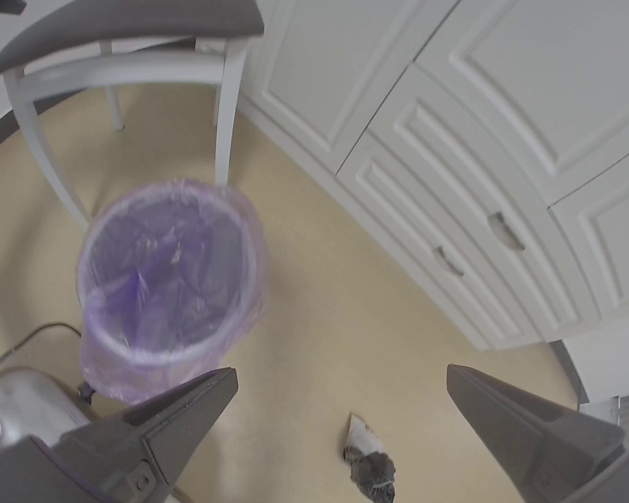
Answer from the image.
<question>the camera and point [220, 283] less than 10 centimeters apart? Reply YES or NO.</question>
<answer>NO</answer>
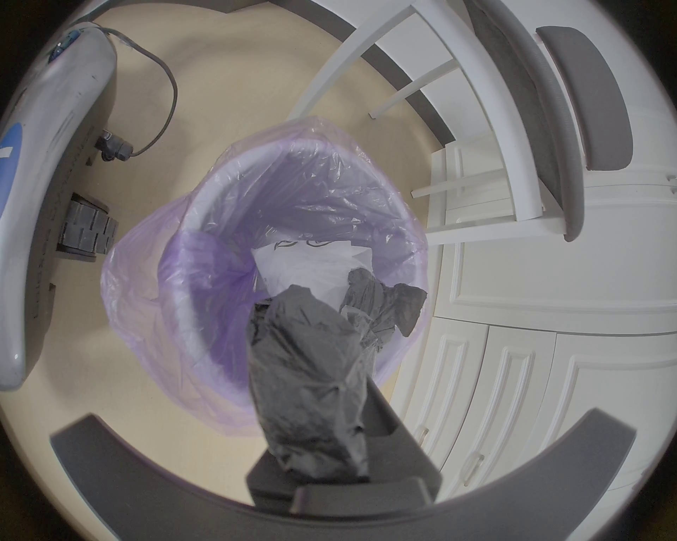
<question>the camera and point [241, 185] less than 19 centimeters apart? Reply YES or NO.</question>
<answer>YES</answer>
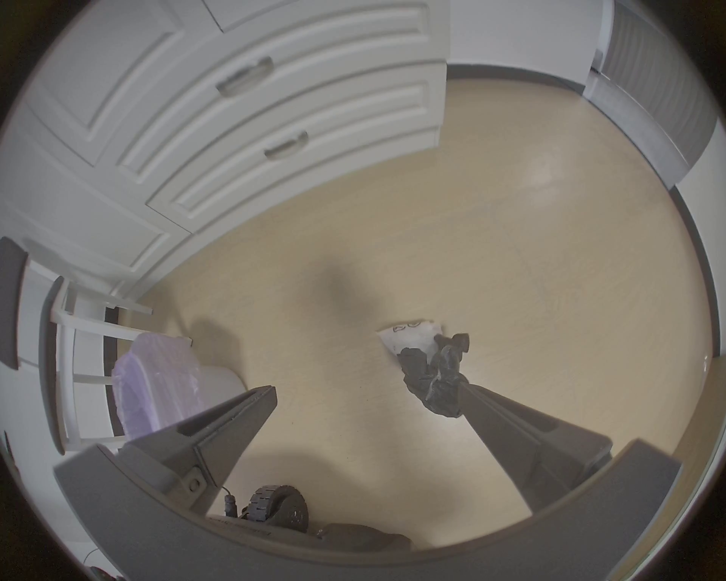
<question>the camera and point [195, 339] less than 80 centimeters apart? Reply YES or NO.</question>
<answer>YES</answer>
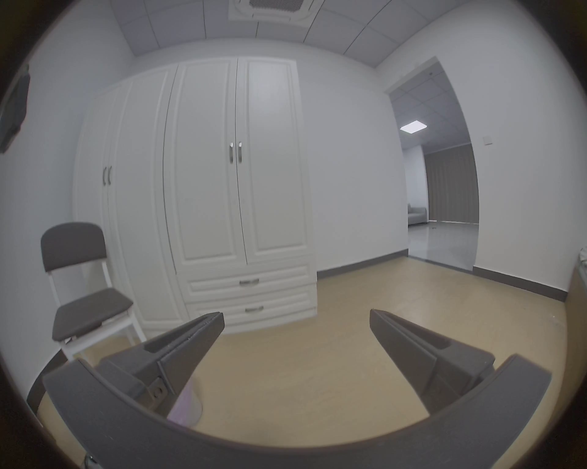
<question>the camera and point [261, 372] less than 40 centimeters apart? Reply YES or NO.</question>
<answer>NO</answer>
